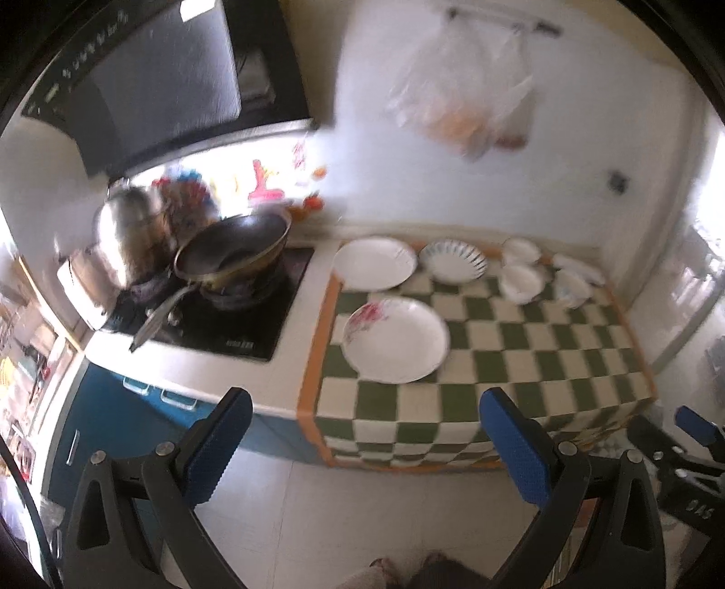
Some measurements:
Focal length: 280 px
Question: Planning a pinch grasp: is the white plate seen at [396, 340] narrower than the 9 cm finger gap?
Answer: No

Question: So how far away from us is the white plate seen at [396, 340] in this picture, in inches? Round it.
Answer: Approx. 21 in

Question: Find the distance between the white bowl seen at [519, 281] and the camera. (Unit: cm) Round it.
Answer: Approx. 63 cm

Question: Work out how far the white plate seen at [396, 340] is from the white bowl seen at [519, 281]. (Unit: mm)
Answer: Approx. 367 mm

